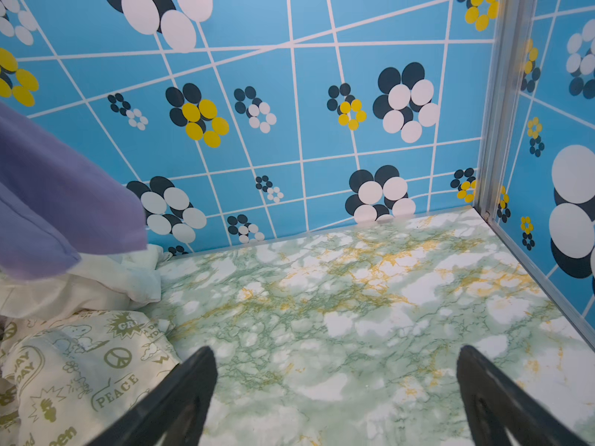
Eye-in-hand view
Q: distance between point (x=248, y=326) and point (x=115, y=364)? Report lengths in m. Digits only.
=> 0.172
Is point (x=201, y=147) located more distant from the camera compared to point (x=552, y=225)? Return a boolean.
=> true
depth of point (x=248, y=326)
Report lengths in m. Digits only.
=> 0.422
does the camera sit more than 0.2 metres from point (x=184, y=118)
Return a boolean.
=> true
Given point (x=115, y=364) and point (x=178, y=331), return the one farther from the camera.
=> point (x=178, y=331)
What's the camera's distance to point (x=556, y=171)? Report lengths in m. Digits only.
=> 0.324
